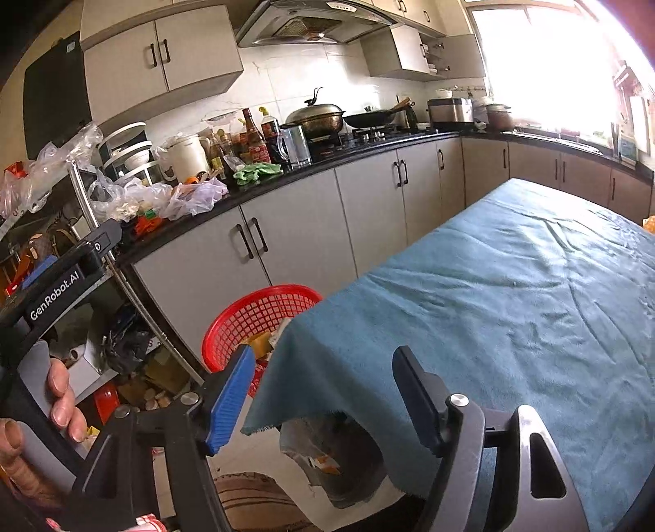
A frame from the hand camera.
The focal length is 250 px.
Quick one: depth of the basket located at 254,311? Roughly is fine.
0.46 metres.
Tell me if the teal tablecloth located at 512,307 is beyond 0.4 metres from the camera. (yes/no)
No.
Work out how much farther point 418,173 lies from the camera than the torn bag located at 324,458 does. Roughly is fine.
0.89 metres.
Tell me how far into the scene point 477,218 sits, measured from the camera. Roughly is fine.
0.35 metres.
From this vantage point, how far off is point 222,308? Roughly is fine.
0.83 metres.
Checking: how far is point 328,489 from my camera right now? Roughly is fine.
0.30 metres.
